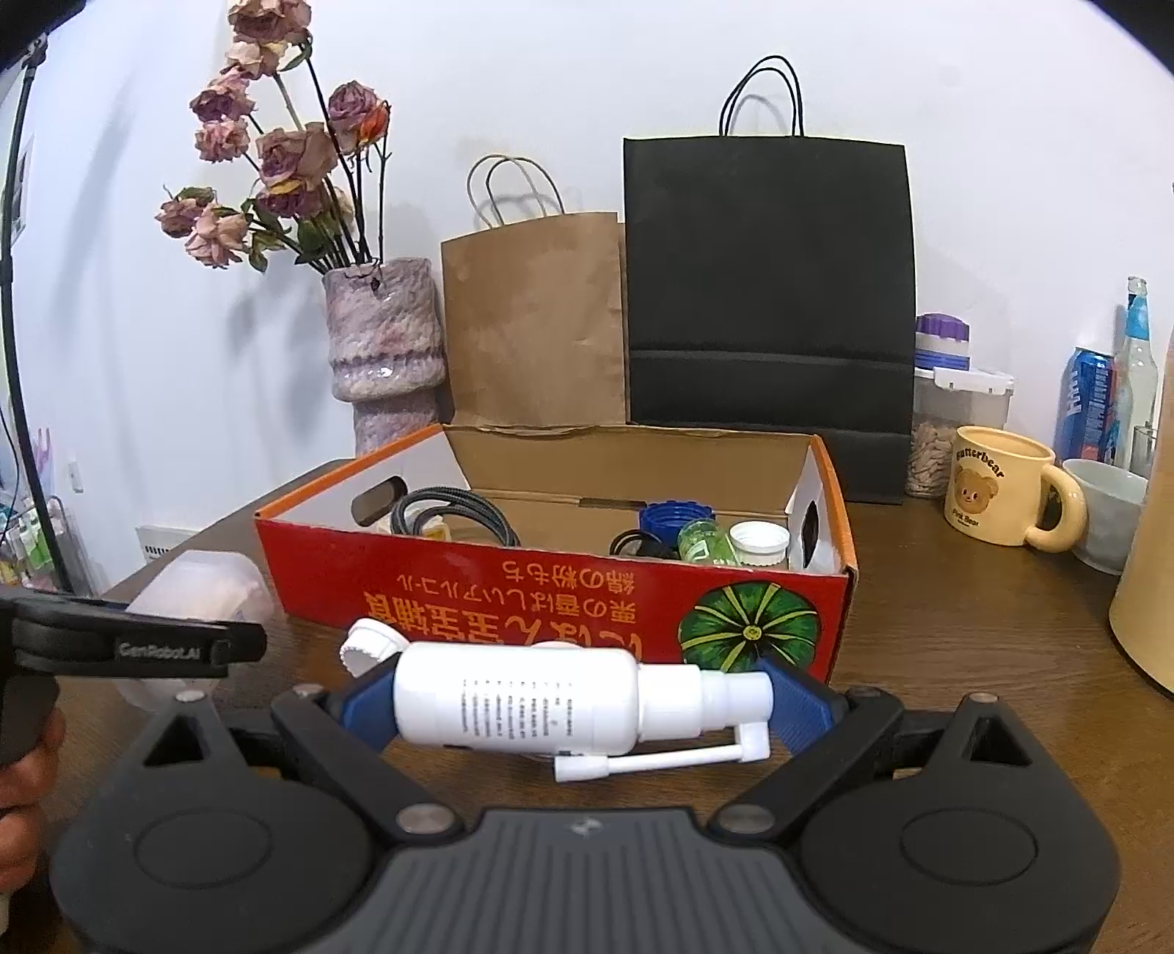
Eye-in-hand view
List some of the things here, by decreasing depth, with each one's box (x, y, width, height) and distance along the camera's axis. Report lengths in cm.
- pink stone vase: [323, 258, 123, 198]; 51.3 cm
- brown paper bag: [441, 156, 186, 270]; 51.1 cm
- red cardboard box: [256, 425, 601, 255]; 47.0 cm
- black paper bag: [624, 76, 291, 425]; 40.1 cm
- coiled black cable: [390, 487, 130, 60]; 38.5 cm
- coiled black cable: [609, 528, 70, 31]; 35.8 cm
- yellow bear mug: [944, 426, 143, 127]; 33.1 cm
- green glass jar: [678, 519, 62, 48]; 31.9 cm

